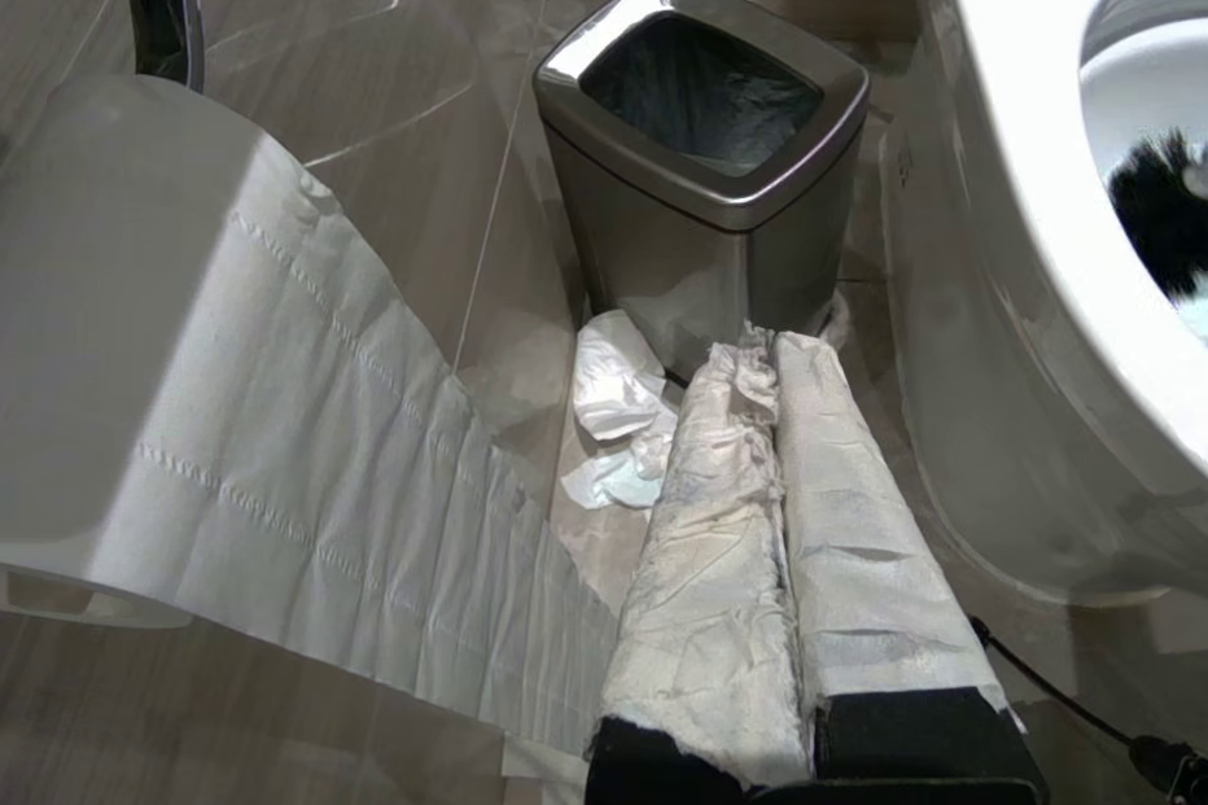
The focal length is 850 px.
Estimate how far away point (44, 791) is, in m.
0.239
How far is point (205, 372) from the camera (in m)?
0.167
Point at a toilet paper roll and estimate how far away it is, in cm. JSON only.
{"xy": [44, 328], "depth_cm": 15.2}
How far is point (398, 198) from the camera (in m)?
0.463
